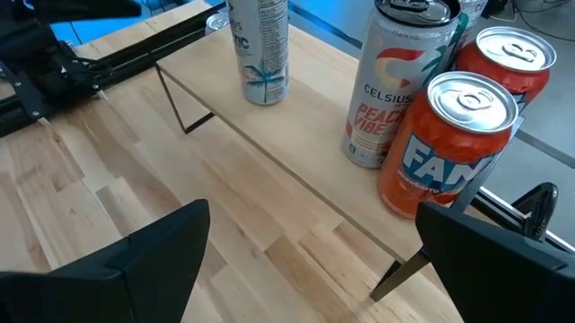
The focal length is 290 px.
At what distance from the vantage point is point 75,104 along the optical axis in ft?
1.83

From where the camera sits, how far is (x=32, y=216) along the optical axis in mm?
423

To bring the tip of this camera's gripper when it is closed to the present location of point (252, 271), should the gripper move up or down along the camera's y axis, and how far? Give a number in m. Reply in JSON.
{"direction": "down", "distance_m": 0.126}

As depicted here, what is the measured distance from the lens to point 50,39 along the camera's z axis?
1.521 feet

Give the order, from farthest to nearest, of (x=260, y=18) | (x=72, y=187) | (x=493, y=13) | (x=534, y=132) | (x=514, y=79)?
(x=493, y=13)
(x=534, y=132)
(x=72, y=187)
(x=260, y=18)
(x=514, y=79)

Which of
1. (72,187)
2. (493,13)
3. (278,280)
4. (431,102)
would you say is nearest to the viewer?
(431,102)

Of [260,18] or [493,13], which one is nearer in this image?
[260,18]

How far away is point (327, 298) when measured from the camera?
1.191 ft

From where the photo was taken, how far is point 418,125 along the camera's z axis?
18.9cm

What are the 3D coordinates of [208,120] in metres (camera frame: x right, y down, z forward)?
(-0.155, -0.075, 0.536)

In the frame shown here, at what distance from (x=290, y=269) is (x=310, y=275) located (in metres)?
0.03

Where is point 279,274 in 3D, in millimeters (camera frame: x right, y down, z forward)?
(-18, 147, 379)

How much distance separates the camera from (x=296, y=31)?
0.44 metres

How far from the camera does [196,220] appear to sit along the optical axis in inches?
3.62

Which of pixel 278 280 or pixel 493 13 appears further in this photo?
pixel 493 13

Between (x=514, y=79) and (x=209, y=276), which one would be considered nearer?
(x=514, y=79)

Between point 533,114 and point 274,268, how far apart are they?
1.97 m

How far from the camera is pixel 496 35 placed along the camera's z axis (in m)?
0.22

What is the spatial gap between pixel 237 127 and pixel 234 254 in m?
0.18

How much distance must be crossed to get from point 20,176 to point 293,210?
0.44 metres

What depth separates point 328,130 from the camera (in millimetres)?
327

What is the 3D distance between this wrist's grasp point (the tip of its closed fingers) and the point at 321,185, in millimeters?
179

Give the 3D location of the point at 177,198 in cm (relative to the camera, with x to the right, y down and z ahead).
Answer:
(-17.6, 5.7, 44.2)

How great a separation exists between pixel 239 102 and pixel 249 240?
0.619 ft

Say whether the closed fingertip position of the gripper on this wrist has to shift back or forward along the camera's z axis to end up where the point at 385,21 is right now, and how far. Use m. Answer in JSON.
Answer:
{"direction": "forward", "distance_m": 0.075}

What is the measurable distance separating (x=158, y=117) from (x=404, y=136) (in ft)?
1.55

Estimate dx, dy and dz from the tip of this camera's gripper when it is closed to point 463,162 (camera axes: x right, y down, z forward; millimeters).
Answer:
(97, -18, 75)
